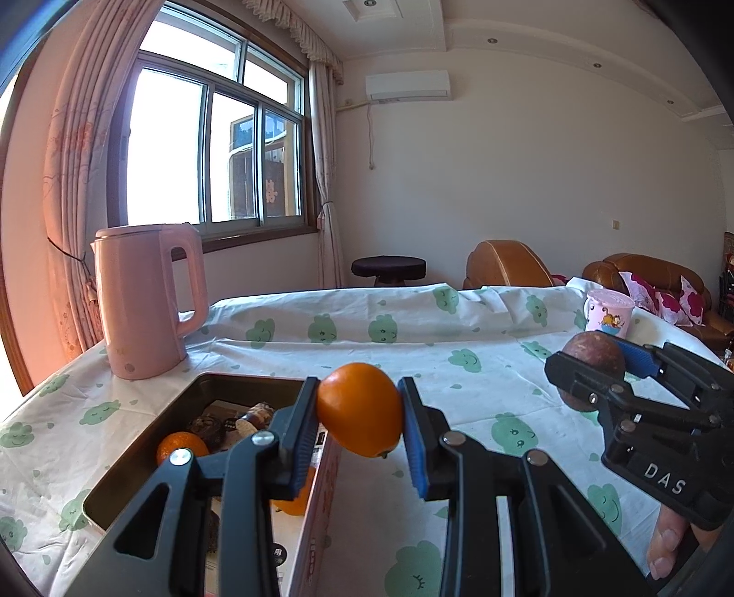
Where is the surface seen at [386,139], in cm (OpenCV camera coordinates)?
(25.0, -161.2, 223.1)

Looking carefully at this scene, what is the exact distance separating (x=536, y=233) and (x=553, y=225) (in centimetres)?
20.3

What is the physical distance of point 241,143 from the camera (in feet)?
4.849

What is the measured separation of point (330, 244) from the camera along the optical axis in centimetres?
234.1

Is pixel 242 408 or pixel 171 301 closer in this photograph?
pixel 242 408

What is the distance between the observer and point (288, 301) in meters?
0.447

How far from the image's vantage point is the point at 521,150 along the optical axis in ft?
6.237

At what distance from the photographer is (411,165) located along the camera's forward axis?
2.252 m

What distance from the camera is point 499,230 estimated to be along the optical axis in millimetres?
2212

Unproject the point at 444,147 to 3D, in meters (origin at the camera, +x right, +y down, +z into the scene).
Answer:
(0.769, -1.496, 2.111)

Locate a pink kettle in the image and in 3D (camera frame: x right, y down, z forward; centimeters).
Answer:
[147,298], at (-29.0, -2.2, 30.5)

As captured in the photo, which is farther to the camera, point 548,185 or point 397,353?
point 548,185

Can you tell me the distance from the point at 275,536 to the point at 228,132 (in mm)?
1903

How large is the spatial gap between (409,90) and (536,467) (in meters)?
2.784

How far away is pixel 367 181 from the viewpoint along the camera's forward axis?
7.887 ft

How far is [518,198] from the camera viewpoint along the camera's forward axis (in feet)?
6.763

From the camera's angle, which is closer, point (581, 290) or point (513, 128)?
point (581, 290)

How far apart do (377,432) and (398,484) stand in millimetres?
121

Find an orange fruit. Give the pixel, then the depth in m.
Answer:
[181, 442], 0.167 m
